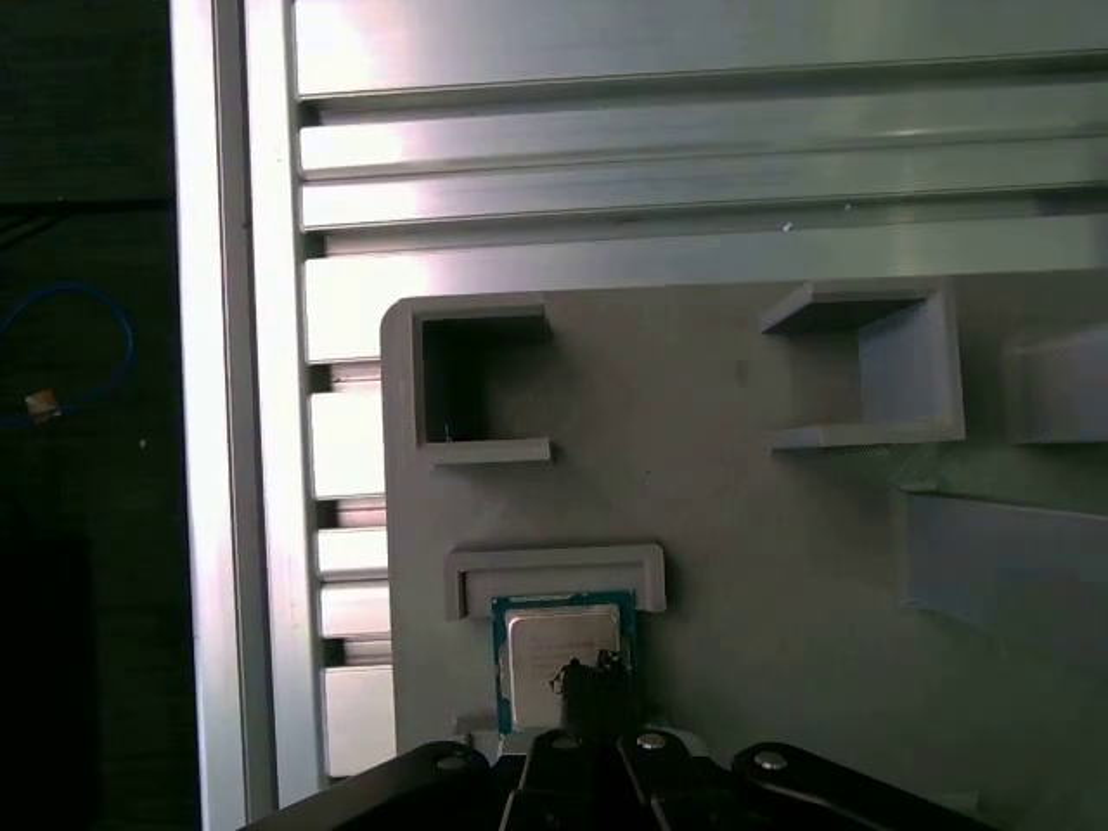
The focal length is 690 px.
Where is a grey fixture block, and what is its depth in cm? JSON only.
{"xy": [875, 367], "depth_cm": 18.4}
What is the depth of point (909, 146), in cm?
20.2
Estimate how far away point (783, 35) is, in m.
0.203
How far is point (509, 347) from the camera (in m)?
0.193
